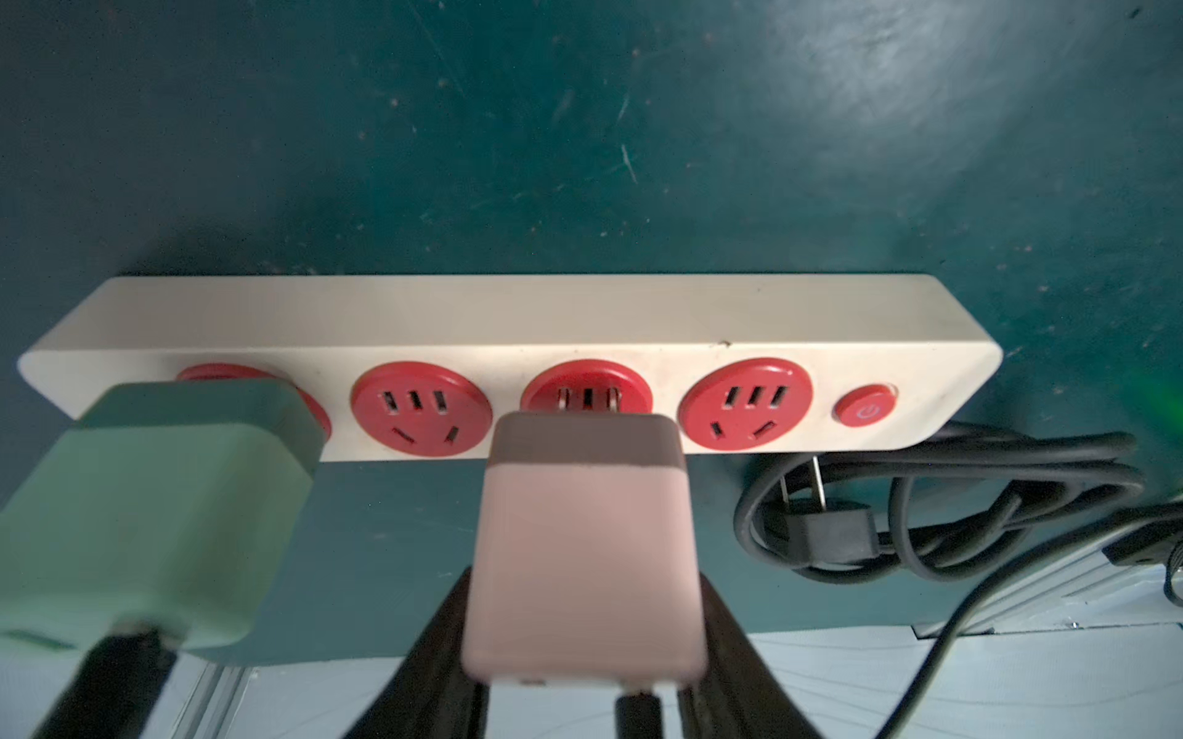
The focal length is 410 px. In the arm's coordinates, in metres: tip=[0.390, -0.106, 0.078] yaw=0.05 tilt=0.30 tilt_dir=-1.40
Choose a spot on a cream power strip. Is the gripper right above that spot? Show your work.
Cream power strip: pixel (512, 319)
Where the gripper would land: (578, 369)
Gap right in the picture ≈ -0.016 m
Gap up in the picture ≈ 0.037 m
Picture right, in the arm's axes = (cos(yaw), sin(yaw)) = (cos(0.05), sin(0.05)) = (0.999, 0.050)
Picture up, in the arm's axes = (-sin(yaw), cos(yaw)) = (-0.050, 0.999)
Move = gap right × picture right + gap up × picture up = -0.016 × (0.999, 0.050) + 0.037 × (-0.050, 0.999) = (-0.018, 0.036) m
New position = tip + move = (0.390, -0.106) + (-0.018, 0.036) = (0.372, -0.070) m
Length of the move = √((-0.018)² + 0.036²) = 0.040 m
Lined up (within 0.02 m)? 0.040 ≥ 0.02, so no
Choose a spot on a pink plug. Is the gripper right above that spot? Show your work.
Pink plug: pixel (581, 557)
Where the gripper would land: (578, 369)
Gap right in the picture ≈ -0.001 m
Gap up in the picture ≈ 0.029 m (measured parallel to the ground, though from here the point appears below the landing spot)
Picture right, in the arm's axes = (cos(yaw), sin(yaw)) = (cos(0.05), sin(0.05)) = (0.999, 0.050)
Picture up, in the arm's axes = (-sin(yaw), cos(yaw)) = (-0.050, 0.999)
Move = gap right × picture right + gap up × picture up = -0.001 × (0.999, 0.050) + 0.029 × (-0.050, 0.999) = (-0.002, 0.029) m
New position = tip + move = (0.390, -0.106) + (-0.002, 0.029) = (0.388, -0.077) m
Length of the move = √((-0.002)² + 0.029²) = 0.029 m
Lined up (within 0.02 m)? 0.029 ≥ 0.02, so no
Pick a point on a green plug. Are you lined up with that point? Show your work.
Green plug: pixel (148, 512)
Where the gripper would land: (578, 369)
Gap right in the picture ≈ -0.077 m
Gap up in the picture ≈ 0.035 m (measured parallel to the ground, though from here the point appears below the landing spot)
Picture right, in the arm's axes = (cos(yaw), sin(yaw)) = (cos(0.05), sin(0.05)) = (0.999, 0.050)
Picture up, in the arm's axes = (-sin(yaw), cos(yaw)) = (-0.050, 0.999)
Move = gap right × picture right + gap up × picture up = -0.077 × (0.999, 0.050) + 0.035 × (-0.050, 0.999) = (-0.079, 0.031) m
New position = tip + move = (0.390, -0.106) + (-0.079, 0.031) = (0.311, -0.075) m
Length of the move = √((-0.079)² + 0.031²) = 0.085 m
Lined up (within 0.02 m)? 0.085 ≥ 0.02, so no
